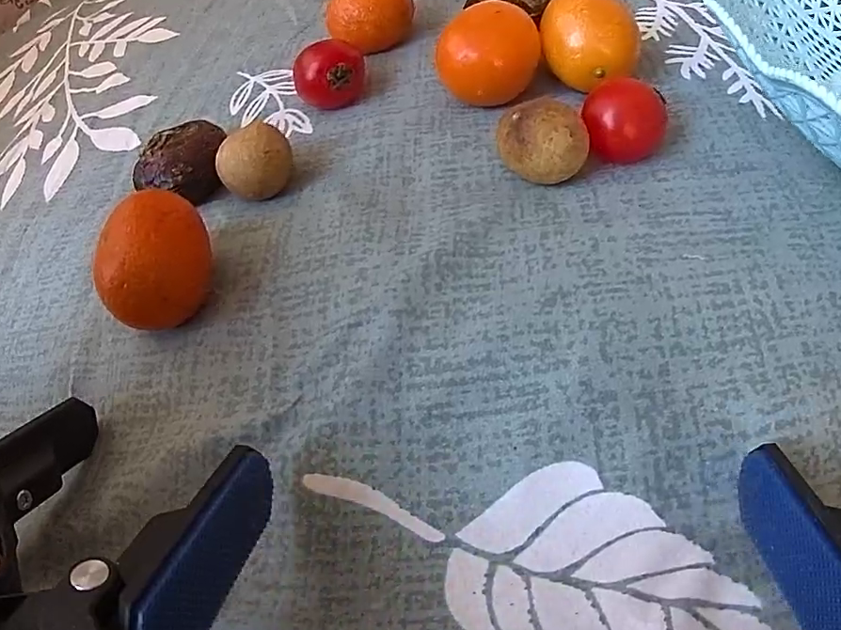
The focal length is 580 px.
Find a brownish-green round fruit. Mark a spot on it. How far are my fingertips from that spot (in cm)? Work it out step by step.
Where the fingertips would meet: at (502, 451), depth ~ 12.9 cm
Brownish-green round fruit: at (539, 138), depth ~ 15.9 cm
Forward = object depth - fingertip depth = 15.9 - 12.9 = 3.0 cm
Right of the fingertips ~ 1.1 cm
Down from the fingertips ~ -7.9 cm
Total distance = sqrt(forward**2 + right**2 + down**2) = sqrt(3.0**2 + 1.1**2 + (-7.9)**2) = 8.5 cm
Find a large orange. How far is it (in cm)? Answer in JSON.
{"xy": [152, 261], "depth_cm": 13.2}
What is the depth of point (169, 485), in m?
0.121
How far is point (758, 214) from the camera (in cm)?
15.4
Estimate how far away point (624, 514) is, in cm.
11.0
